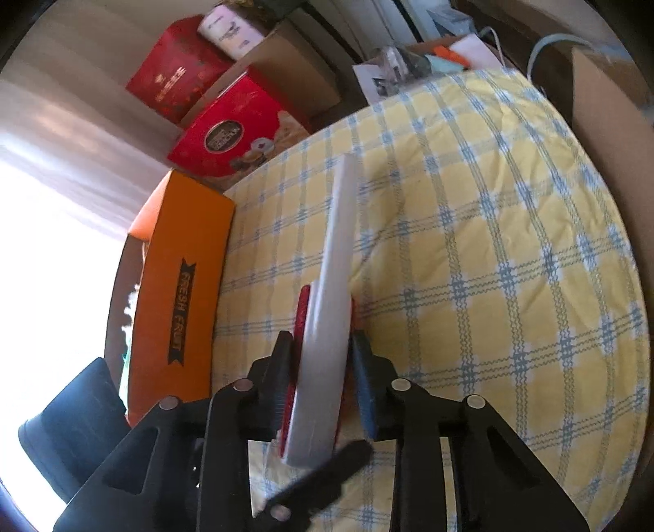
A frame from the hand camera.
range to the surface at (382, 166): 0.185 meters
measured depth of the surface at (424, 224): 0.152 meters
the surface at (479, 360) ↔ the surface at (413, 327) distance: 0.044 meters
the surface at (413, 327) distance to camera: 0.137 meters
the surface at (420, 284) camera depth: 0.143 meters
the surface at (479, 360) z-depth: 0.109 meters
